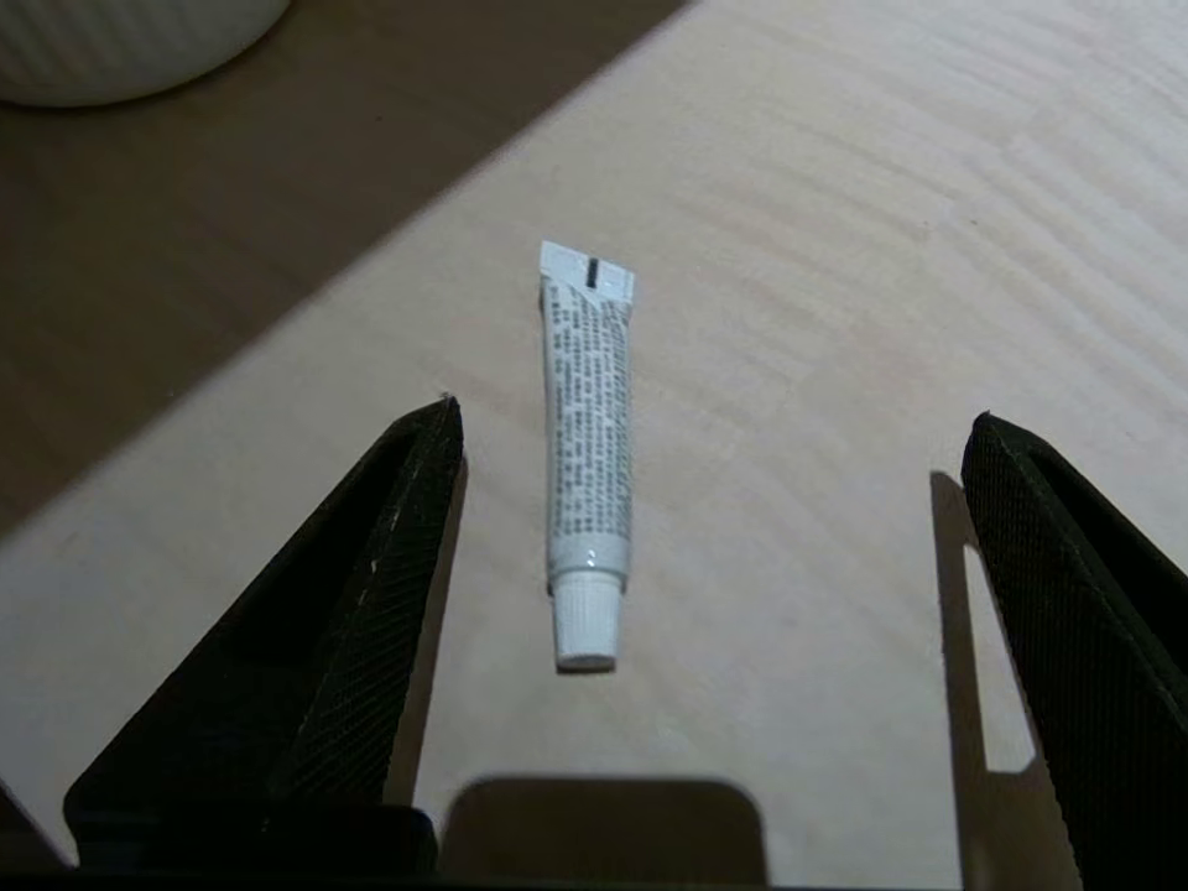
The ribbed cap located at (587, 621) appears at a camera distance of 5 inches.
